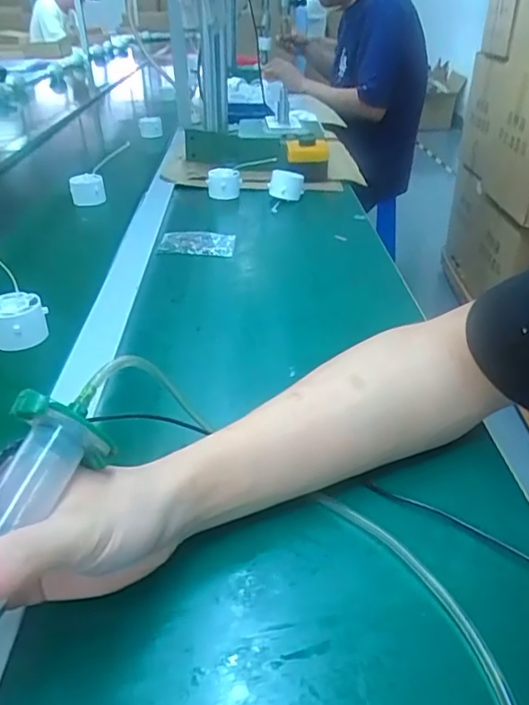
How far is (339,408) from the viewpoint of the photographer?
347 mm

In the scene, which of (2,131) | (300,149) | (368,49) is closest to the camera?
(300,149)

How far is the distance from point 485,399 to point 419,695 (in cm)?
19.2

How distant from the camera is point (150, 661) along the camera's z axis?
0.268m

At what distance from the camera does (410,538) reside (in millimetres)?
333

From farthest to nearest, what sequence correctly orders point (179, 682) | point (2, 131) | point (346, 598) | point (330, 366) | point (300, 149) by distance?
1. point (2, 131)
2. point (300, 149)
3. point (330, 366)
4. point (346, 598)
5. point (179, 682)

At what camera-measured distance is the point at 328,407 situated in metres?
0.345

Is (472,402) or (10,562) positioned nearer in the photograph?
(10,562)

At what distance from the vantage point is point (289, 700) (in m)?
0.256

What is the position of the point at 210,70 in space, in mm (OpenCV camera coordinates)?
(-93, -483, 961)

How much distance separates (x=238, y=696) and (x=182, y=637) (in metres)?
0.040

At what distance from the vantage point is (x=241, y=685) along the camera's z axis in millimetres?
260

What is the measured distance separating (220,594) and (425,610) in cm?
10.8

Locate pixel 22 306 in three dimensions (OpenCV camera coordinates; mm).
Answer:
(-221, -42, 514)

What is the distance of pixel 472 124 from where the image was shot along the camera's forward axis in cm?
191.8

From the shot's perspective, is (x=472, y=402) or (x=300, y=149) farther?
(x=300, y=149)

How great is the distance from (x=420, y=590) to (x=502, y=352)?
0.148 meters

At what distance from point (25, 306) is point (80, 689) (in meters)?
0.351

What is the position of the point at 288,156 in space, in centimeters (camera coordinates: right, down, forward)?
(3.9, -32.0, 91.5)

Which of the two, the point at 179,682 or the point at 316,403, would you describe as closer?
the point at 179,682

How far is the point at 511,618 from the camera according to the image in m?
0.290

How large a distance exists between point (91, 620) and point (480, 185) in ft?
6.561

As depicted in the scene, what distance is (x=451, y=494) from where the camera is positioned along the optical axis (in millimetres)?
367
